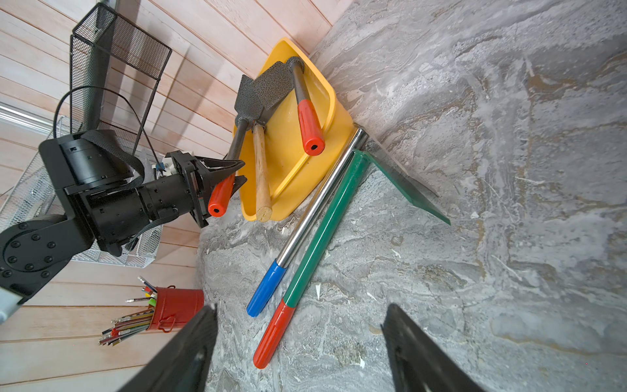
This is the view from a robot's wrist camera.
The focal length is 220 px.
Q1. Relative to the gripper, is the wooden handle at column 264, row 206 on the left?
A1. Yes.

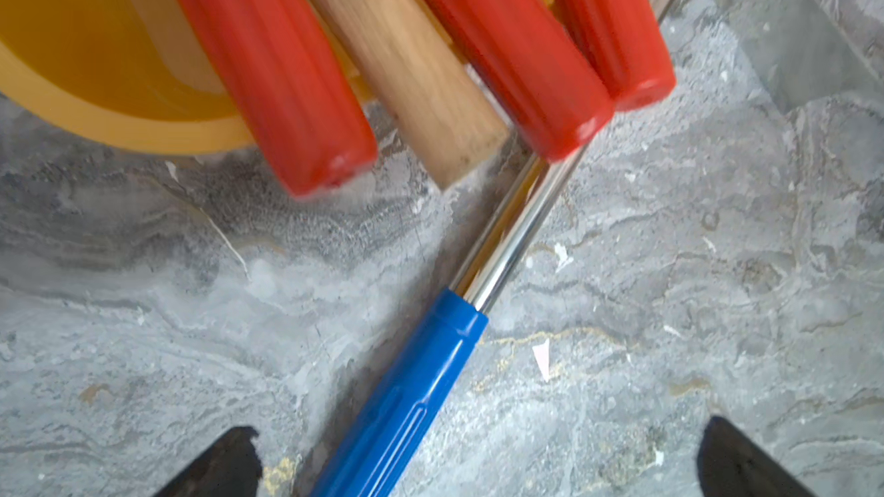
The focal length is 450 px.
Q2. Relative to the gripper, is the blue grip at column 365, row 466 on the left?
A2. Yes.

